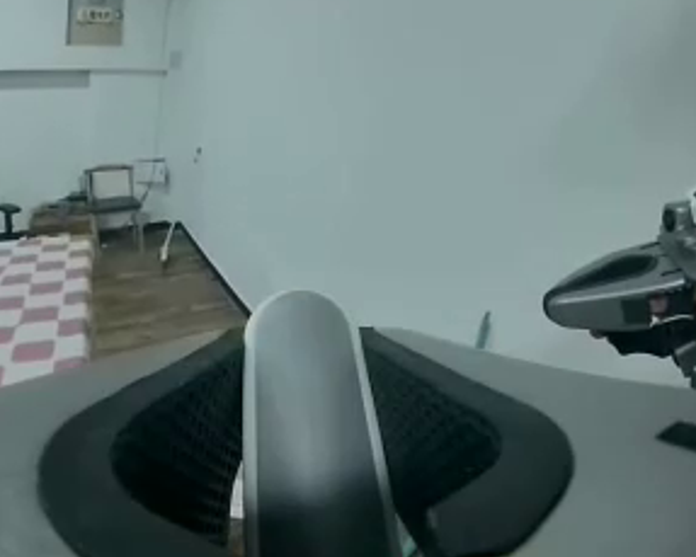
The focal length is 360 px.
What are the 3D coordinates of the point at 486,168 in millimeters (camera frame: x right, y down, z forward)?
(303, -223, 754)

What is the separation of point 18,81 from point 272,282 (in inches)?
101.00

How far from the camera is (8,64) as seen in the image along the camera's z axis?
169.0 cm

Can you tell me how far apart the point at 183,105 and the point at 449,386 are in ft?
9.735

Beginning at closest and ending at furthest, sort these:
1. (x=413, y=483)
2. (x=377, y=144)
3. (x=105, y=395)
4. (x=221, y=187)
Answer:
1. (x=105, y=395)
2. (x=413, y=483)
3. (x=377, y=144)
4. (x=221, y=187)

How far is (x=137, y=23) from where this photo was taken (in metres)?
2.122

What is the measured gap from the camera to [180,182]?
8.918 feet

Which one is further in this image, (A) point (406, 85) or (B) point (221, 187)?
(B) point (221, 187)

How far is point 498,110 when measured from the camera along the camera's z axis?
27.05 inches

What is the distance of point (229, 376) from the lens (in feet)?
0.311

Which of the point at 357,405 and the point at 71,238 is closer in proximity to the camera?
the point at 357,405

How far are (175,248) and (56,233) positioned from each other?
3.126ft

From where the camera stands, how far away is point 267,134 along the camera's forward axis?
4.785 feet

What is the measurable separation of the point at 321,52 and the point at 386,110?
38.0cm

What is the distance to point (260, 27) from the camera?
1.312 m

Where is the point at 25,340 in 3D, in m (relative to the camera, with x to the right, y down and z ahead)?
(-0.624, 0.172, 0.596)

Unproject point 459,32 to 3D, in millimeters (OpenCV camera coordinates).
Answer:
(271, -526, 682)

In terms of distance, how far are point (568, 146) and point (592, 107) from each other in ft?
0.272

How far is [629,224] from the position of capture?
1.868ft

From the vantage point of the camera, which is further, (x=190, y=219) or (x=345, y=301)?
(x=190, y=219)

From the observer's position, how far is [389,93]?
897 mm

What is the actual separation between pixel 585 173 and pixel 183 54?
2.842 m

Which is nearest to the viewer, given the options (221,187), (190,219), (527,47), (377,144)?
(527,47)
